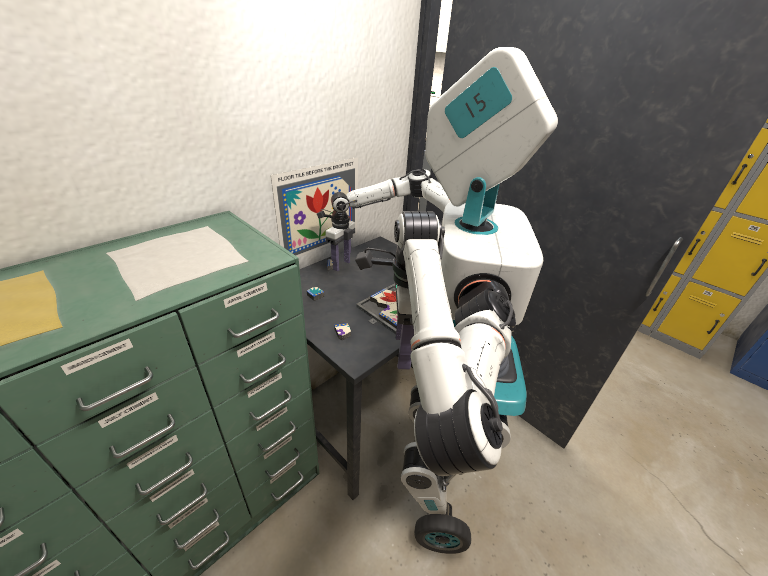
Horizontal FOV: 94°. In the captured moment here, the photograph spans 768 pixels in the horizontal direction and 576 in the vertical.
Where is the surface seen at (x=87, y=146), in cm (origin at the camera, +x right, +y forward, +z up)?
(-71.2, 85.8, 34.0)

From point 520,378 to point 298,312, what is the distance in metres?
0.662

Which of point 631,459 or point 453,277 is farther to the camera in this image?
point 631,459

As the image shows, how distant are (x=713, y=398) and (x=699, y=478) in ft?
2.101

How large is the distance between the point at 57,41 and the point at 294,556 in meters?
1.676

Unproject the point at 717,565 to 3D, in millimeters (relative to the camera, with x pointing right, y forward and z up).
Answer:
(1300, 1394, -1082)

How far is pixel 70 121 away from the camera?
0.818 metres

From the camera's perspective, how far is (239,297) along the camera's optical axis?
86.1 centimetres

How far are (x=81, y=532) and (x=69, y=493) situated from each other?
0.477 ft

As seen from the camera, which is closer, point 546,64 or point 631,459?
point 546,64

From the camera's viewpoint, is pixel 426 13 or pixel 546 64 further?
pixel 426 13

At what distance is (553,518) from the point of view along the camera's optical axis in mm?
1501

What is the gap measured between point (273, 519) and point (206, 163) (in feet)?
4.467

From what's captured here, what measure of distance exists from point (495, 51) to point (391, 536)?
1615 mm

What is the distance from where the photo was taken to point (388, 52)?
1.354 meters

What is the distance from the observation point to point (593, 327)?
1.418m

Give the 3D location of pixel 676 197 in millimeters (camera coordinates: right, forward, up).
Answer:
(885, 1082, 274)

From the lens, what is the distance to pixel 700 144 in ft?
3.284

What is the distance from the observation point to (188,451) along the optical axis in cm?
96.2

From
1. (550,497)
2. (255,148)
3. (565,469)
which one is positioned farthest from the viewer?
(565,469)

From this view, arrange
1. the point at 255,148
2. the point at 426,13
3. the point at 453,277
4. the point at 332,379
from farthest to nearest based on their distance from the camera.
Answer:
1. the point at 332,379
2. the point at 426,13
3. the point at 255,148
4. the point at 453,277

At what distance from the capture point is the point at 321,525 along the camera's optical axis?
1.434m

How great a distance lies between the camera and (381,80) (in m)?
1.388
